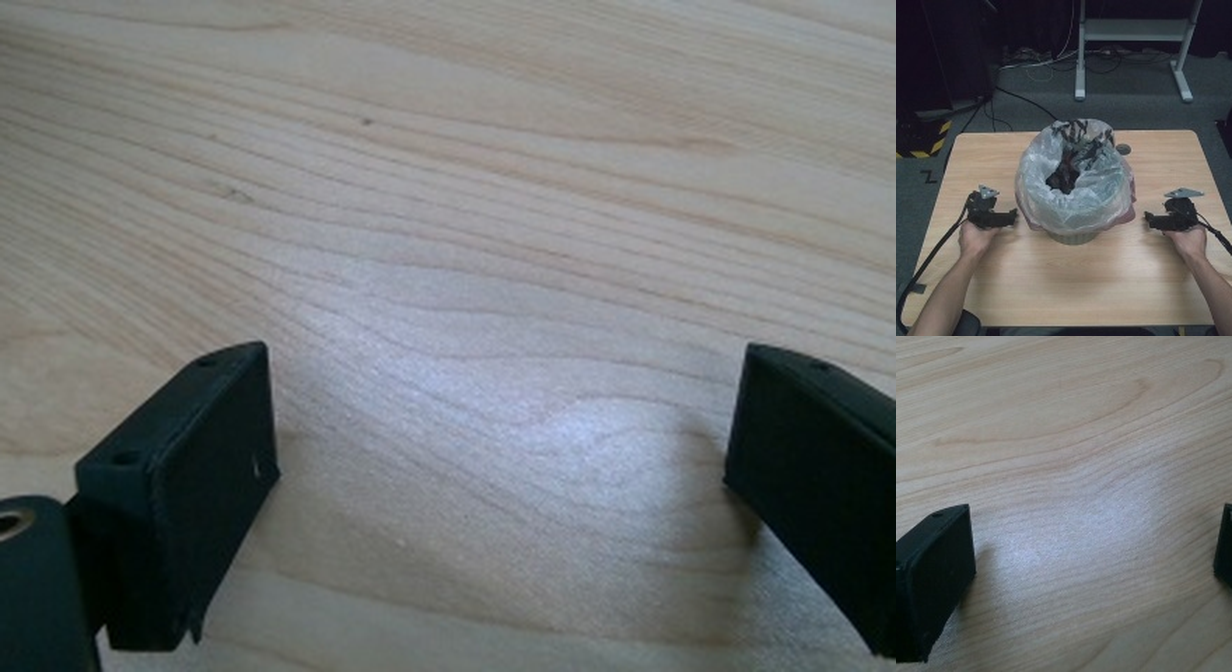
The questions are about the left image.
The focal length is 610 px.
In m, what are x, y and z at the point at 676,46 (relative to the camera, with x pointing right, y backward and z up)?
(0.057, -0.151, 0.072)

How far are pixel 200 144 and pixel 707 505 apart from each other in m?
0.13

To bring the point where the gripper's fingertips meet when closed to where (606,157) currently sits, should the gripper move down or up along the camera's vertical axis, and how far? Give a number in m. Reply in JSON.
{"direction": "up", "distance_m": 0.048}

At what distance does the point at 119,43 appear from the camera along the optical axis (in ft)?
0.50

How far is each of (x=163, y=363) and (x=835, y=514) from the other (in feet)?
0.35

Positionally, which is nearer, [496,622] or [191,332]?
[496,622]

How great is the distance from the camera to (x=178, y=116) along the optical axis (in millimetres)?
140

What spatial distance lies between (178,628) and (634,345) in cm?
8.5

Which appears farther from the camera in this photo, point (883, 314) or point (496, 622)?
point (883, 314)

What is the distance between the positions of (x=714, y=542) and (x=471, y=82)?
11.1 centimetres

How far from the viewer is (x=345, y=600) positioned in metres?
0.09

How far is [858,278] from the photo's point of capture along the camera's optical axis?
0.12 meters

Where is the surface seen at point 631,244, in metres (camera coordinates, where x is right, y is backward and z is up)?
(0.037, -0.123, 0.018)

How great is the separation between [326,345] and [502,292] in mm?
35

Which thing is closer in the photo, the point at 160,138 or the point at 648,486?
the point at 648,486

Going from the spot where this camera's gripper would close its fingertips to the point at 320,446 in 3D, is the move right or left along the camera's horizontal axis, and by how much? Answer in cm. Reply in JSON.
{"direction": "left", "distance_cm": 3.0}

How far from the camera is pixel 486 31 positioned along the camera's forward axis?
0.502 ft

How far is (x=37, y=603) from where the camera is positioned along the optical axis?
0.162ft

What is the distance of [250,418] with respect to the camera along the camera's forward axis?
82 mm

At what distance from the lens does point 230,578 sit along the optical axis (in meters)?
0.09

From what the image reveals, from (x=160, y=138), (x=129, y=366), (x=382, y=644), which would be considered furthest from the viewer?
(x=160, y=138)

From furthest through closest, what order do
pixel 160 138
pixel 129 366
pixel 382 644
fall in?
pixel 160 138, pixel 129 366, pixel 382 644

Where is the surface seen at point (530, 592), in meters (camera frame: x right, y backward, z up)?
(0.013, -0.093, -0.039)

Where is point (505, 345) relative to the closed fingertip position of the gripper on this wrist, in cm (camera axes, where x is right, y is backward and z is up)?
(0.2, 0.0, 0.7)

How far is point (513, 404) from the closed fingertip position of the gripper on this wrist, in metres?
0.007

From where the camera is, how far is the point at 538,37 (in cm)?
15.2

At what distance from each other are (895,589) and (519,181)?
0.10 m
